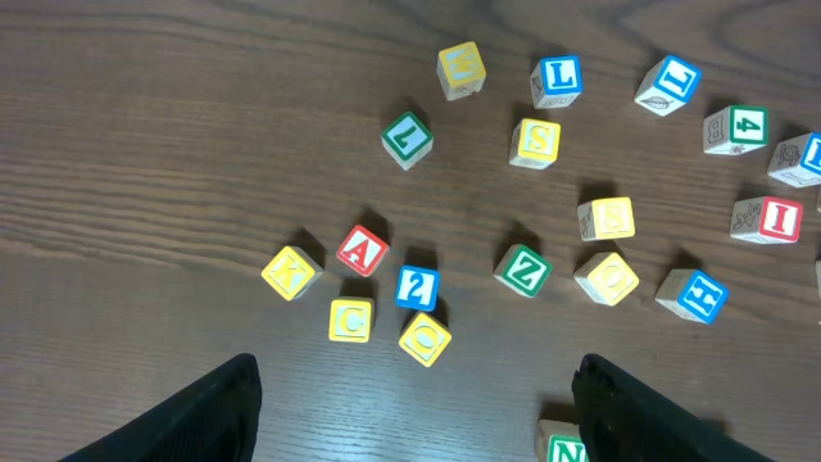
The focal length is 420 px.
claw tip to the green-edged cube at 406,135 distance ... 9.8 inches.
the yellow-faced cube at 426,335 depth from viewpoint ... 12.1 inches.
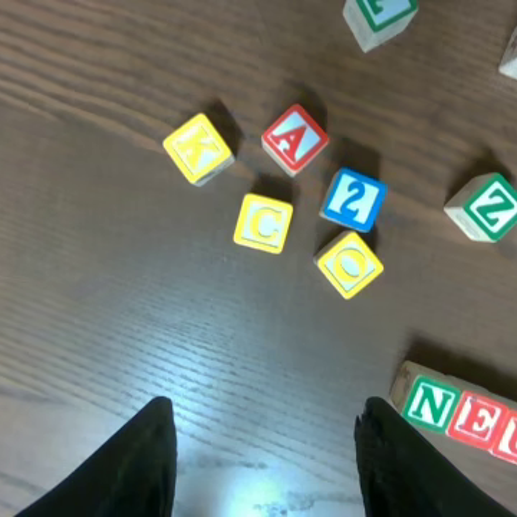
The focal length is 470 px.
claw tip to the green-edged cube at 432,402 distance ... 8.7 inches.
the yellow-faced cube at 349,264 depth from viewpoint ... 10.9 inches.
